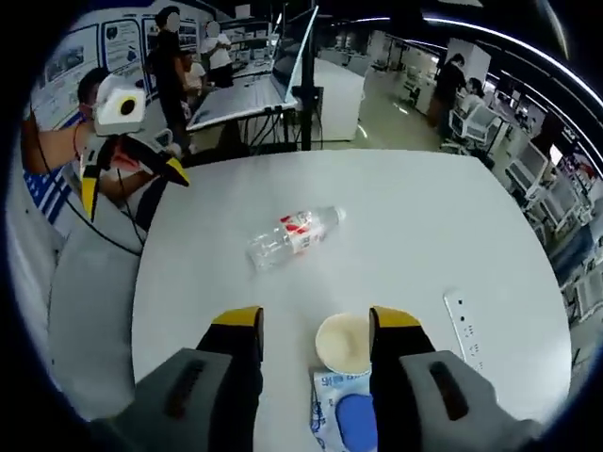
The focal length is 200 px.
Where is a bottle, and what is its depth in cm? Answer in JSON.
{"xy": [300, 230], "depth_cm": 29.7}
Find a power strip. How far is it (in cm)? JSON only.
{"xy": [459, 310], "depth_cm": 25.9}
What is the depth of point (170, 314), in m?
0.238
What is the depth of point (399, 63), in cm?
346.7
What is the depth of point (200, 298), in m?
0.266
